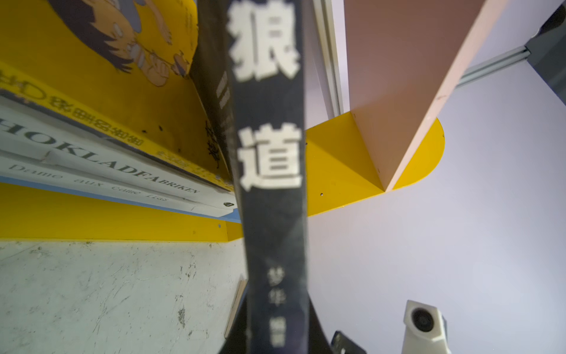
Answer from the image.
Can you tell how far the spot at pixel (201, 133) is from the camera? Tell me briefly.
0.149 meters, roughly.

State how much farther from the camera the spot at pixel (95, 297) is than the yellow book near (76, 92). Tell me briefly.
Estimated 0.165 meters.

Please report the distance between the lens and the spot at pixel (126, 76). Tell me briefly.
About 0.099 meters.

